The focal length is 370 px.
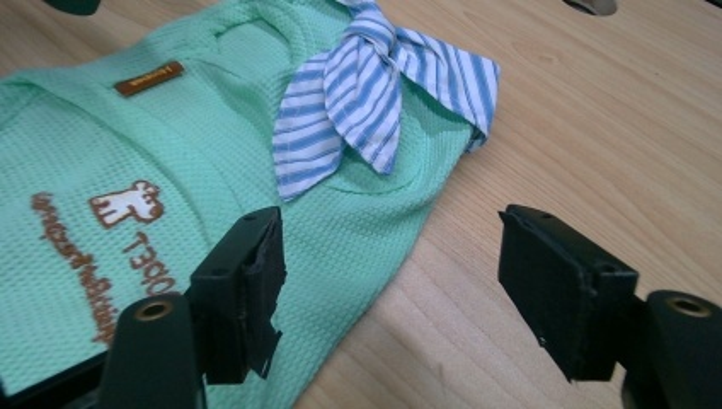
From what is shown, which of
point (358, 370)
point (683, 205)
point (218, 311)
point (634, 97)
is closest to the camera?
point (218, 311)

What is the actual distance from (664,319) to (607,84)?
22.0 cm

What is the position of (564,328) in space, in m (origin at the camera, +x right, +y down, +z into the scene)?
(0.041, 0.025, 0.074)

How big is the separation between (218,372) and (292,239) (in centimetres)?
7.8

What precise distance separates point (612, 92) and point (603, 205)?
89 mm

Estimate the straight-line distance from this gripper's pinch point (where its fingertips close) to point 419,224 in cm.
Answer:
4.8

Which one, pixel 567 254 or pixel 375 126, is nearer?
pixel 567 254

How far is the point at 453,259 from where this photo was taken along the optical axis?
0.511 feet

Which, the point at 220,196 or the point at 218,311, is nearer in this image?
the point at 218,311

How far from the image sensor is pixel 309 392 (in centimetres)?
12.4

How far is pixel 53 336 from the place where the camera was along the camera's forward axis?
0.393ft

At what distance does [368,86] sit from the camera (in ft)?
0.539

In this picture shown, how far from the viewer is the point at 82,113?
0.160 meters

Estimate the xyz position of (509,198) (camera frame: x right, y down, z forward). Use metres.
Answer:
(0.072, -0.003, 0.175)

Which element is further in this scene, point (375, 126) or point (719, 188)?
point (719, 188)

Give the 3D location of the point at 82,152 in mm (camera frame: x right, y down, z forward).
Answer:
(-115, -22, 153)

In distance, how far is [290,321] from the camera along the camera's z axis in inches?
5.13

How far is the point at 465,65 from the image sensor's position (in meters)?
0.176

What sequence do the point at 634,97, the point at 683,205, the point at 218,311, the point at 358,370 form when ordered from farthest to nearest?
the point at 634,97 → the point at 683,205 → the point at 358,370 → the point at 218,311

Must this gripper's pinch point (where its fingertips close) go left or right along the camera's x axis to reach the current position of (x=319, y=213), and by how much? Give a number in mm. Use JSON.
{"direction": "left", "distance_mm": 25}

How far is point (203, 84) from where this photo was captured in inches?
7.13

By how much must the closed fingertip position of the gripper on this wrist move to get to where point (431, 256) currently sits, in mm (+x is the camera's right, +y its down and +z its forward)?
(21, 13, 43)

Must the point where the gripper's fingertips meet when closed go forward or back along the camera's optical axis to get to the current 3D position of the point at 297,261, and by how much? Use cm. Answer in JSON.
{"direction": "forward", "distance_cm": 3.1}

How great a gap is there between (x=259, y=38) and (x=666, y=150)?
23.2cm

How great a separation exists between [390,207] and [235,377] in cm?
9.7

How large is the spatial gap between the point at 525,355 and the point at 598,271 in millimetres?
89

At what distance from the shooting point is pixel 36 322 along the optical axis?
0.399 feet
